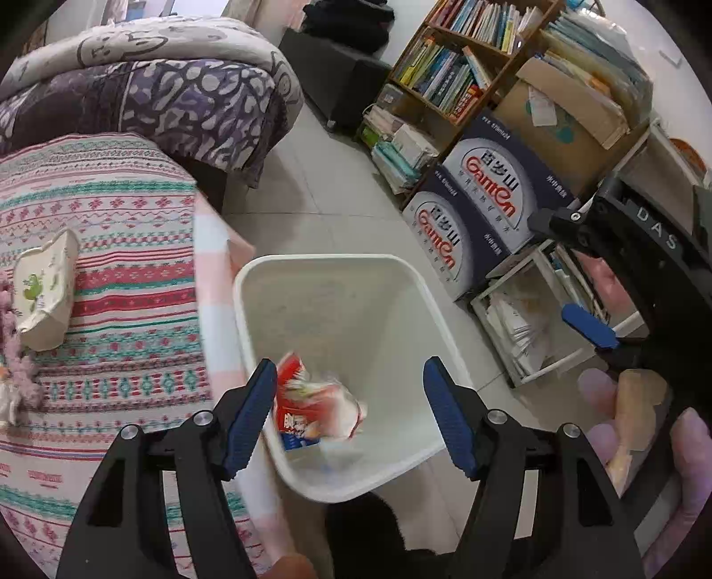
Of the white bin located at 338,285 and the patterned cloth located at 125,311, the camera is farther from the white bin.
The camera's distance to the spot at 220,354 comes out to 19 cm.
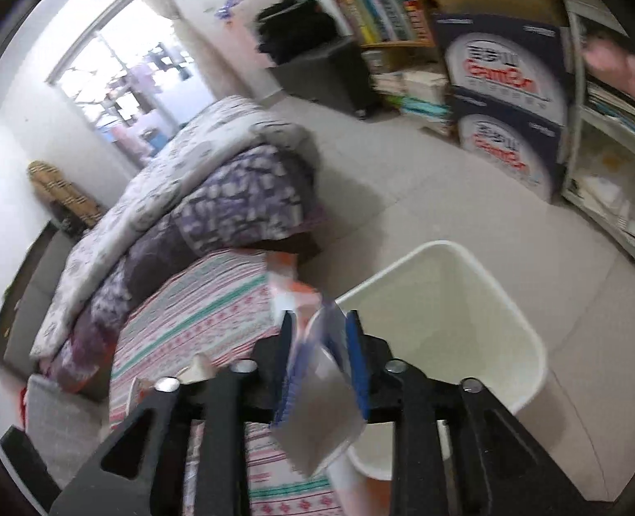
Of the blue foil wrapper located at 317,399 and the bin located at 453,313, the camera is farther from the bin.
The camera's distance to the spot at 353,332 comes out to 10 cm.
